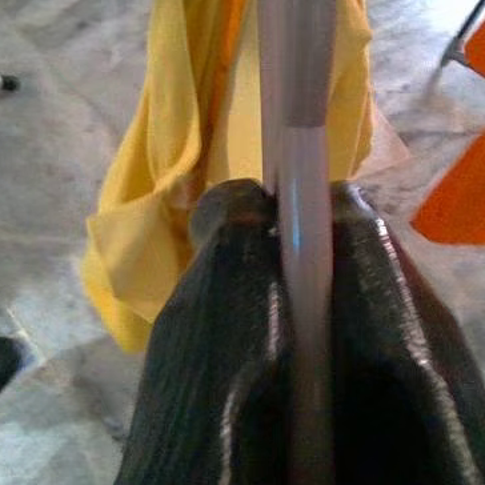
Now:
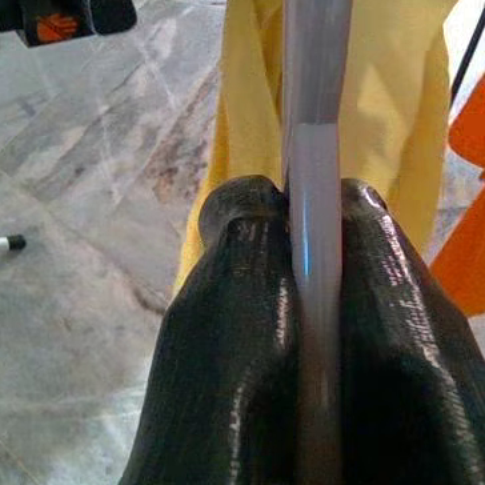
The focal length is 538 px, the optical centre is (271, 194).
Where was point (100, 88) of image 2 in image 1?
out of view
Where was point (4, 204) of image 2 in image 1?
[1, 44]
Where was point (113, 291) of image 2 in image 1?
[99, 147]
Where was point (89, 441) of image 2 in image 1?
[56, 277]
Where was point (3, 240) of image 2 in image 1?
out of view
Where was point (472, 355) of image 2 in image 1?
on the gripper
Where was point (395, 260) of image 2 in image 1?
on the gripper
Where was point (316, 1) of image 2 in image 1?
moved
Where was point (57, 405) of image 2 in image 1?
[30, 241]
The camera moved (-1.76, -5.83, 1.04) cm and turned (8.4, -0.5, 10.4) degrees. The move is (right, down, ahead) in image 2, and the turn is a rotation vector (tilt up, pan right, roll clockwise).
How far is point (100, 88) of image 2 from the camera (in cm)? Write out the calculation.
In image 1: out of view, so can't triangulate
Depth ~ 124.9 cm
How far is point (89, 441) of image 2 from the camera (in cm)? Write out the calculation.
In image 1: (56, 277)
Lens distortion: small
Without the rotation = (56, 277) rotated by (-8.4, 0.5, -10.4) degrees = (79, 398)
Parallax in y = 398 - 441 = -43 px
Pixels from centre = 398 - 194 = 204 px
Depth = (focal length * move down - pixels from centre * move ahead) / parallax = (538 * (-5.83) - 204 * 1.04) / (-43) = (-3136.54 - 212.16) / (-43) = -3348.7 / (-43) = 77.9 cm
